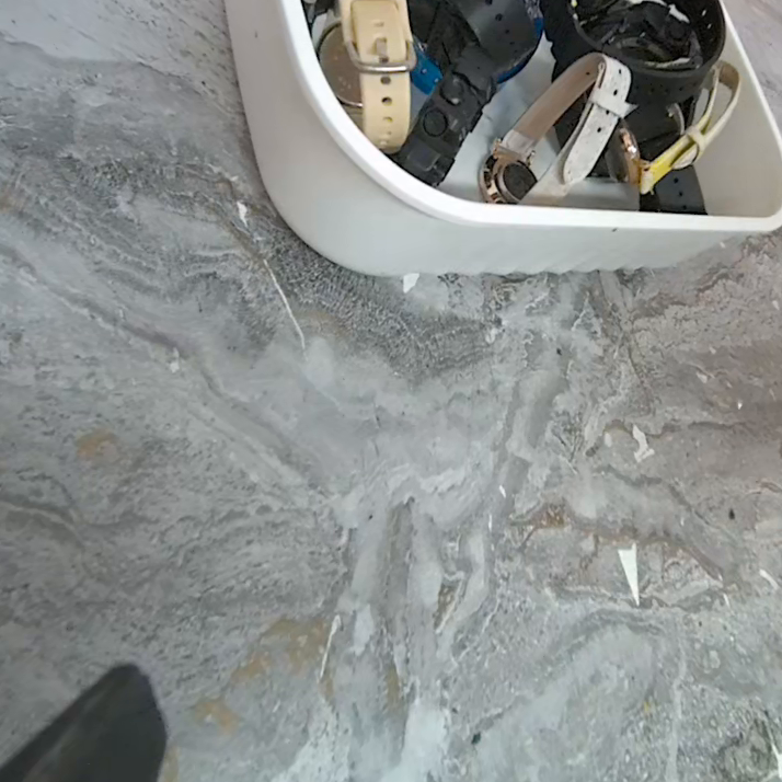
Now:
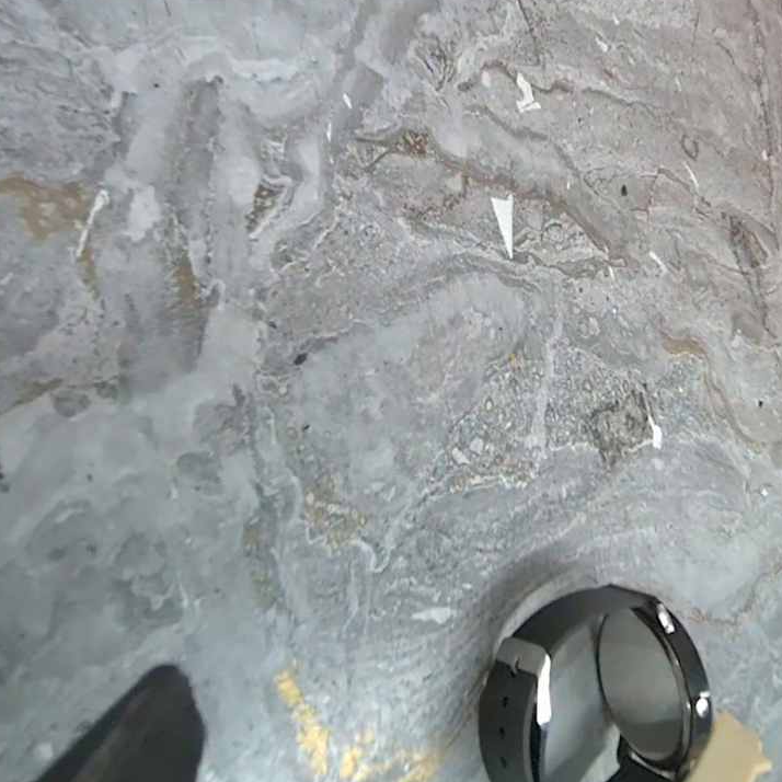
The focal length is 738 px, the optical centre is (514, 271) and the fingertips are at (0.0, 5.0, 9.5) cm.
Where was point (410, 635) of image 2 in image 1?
out of view
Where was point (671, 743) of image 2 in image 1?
out of view
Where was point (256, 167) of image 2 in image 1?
[439, 568]
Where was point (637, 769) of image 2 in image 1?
out of view
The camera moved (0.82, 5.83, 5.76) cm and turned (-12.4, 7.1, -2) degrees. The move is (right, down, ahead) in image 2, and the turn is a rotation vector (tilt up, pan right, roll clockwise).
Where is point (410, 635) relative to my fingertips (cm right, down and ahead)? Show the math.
In image 1: out of view, so can't triangulate
Estimated depth ≈ 17.9 cm
Right of the camera ≈ -2.5 cm
Down from the camera ≈ 8.3 cm
From the fingertips = (right, down, depth) - fingertips = (-2.5, 8.3, 17.9) - (0.0, 5.0, 9.5) = (-2.5, 3.3, 8.4) cm
If I closed now, would that point be between the fingertips? no
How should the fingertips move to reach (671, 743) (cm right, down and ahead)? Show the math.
In image 1: out of view, so can't triangulate
Estimated depth ≈ 19.2 cm
Right of the camera ≈ 4.1 cm
Down from the camera ≈ 11.5 cm
From the fingertips = (right, down, depth) - fingertips = (4.1, 11.5, 19.2) - (0.0, 5.0, 9.5) = (4.1, 6.5, 9.7) cm
If I closed now, would that point be between the fingertips? no
